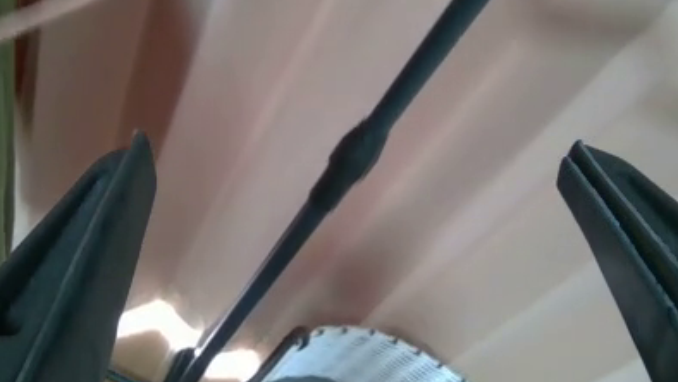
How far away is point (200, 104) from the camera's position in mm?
743

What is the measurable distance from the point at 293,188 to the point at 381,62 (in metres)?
0.248

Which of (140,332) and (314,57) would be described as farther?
(140,332)

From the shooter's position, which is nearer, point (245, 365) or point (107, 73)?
point (107, 73)

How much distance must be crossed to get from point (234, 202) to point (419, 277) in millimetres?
304

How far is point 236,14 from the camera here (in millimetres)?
642

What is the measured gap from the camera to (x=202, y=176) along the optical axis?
2.751 feet

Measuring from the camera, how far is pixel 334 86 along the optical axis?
68.7 centimetres

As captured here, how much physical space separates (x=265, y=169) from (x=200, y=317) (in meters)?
0.461

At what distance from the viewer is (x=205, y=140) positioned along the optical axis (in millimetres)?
787

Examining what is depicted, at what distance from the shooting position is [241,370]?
3.680ft

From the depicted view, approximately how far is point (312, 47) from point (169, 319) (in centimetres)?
69.7

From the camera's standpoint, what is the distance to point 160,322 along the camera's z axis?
1099 millimetres

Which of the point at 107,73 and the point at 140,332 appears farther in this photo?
the point at 140,332

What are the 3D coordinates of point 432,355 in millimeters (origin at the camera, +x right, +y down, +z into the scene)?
(159, 278, 965)

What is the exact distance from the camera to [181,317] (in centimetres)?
113.4

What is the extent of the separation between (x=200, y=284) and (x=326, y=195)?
0.660 meters

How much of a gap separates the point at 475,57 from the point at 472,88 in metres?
0.042

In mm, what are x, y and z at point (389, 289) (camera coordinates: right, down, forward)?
(80, 156, 897)

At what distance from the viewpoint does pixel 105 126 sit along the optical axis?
31.86 inches

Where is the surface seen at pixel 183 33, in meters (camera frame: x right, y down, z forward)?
(-0.189, -0.192, 0.678)
